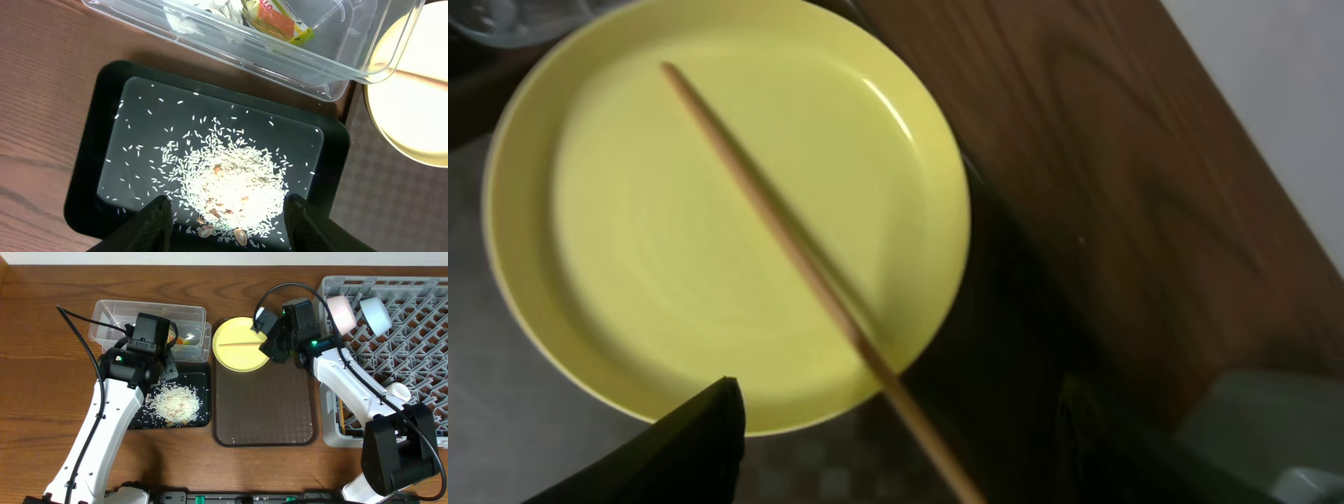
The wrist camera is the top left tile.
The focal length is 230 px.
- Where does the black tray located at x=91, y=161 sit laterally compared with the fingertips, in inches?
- Left 6.0 inches.
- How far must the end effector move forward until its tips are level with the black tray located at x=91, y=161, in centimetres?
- ~14.2 centimetres.
